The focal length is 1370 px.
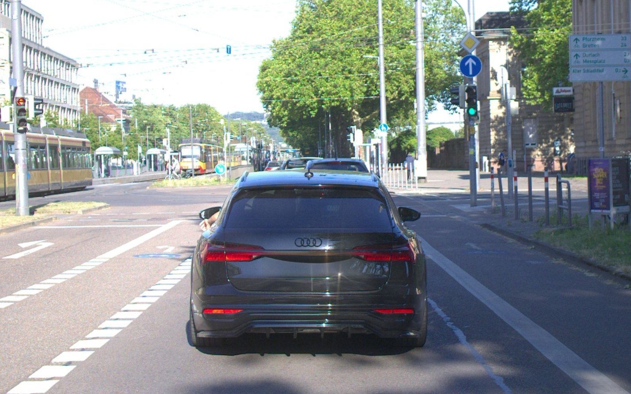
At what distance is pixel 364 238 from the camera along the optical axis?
32.2ft

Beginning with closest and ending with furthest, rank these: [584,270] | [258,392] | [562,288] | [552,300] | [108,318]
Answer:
[258,392]
[108,318]
[552,300]
[562,288]
[584,270]

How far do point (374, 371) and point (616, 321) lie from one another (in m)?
3.59

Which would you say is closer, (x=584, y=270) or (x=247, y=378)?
(x=247, y=378)

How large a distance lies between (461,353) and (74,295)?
5.79 metres

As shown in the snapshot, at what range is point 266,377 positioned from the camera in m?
9.42

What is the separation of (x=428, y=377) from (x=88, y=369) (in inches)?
96.3

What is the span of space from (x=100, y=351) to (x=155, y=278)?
6.43 m

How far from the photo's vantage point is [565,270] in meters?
17.9

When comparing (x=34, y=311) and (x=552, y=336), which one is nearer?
(x=552, y=336)

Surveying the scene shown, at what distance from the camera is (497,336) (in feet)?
38.3

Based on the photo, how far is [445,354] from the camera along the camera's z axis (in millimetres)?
10561

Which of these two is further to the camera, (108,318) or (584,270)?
(584,270)

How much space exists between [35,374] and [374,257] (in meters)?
2.53

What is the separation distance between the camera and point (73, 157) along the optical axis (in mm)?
70482

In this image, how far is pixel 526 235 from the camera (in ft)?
78.6

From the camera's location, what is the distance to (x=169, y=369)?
9814mm

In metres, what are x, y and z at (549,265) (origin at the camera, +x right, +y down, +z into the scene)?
(3.19, 0.93, 18.67)

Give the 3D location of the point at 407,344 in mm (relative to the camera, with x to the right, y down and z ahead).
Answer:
(677, 1075, 10048)

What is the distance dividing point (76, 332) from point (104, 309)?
5.53ft

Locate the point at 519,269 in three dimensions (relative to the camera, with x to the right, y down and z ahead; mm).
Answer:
(2688, 950, 18067)

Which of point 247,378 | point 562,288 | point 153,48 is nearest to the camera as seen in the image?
point 247,378

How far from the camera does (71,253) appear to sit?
69.9 feet
